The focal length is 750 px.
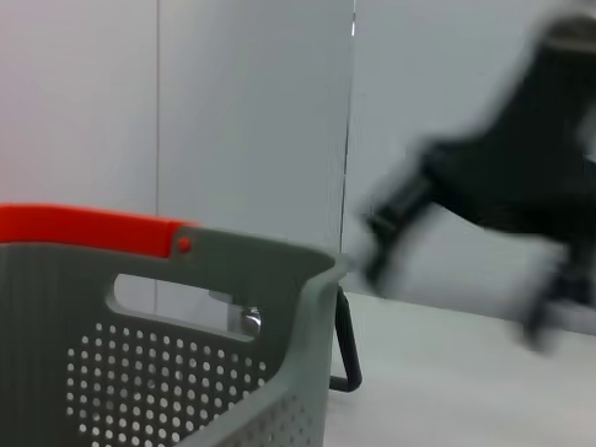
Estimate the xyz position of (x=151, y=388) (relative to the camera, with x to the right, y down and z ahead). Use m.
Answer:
(-0.091, 0.103, 0.472)

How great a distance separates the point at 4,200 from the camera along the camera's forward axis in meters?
0.514

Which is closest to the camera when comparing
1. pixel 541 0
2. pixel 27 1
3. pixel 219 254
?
pixel 219 254

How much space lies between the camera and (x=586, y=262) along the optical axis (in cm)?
41.1

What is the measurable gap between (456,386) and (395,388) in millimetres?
59

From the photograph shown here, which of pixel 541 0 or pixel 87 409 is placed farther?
pixel 541 0

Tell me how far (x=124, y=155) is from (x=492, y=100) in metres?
0.495

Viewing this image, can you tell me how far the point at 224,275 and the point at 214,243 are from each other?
0.020 meters

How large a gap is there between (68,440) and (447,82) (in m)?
0.638

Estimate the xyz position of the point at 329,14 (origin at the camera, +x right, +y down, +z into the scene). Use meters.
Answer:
(0.039, -0.257, 0.916)

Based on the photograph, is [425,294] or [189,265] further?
[425,294]

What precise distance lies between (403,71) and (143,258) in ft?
1.905

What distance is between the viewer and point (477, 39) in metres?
0.915

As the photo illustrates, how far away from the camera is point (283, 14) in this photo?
82.1cm

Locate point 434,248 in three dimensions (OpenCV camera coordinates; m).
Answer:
(0.177, 0.033, 0.969)

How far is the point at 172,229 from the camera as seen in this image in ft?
1.494

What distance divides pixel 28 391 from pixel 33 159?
0.159m

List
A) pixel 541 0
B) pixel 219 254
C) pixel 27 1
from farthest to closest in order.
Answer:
pixel 541 0
pixel 27 1
pixel 219 254

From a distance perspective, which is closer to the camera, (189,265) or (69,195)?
(189,265)

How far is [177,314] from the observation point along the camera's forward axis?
0.711 m

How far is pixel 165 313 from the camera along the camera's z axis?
27.33 inches

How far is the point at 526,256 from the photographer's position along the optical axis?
36.64 inches

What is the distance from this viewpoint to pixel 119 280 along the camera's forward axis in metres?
0.642
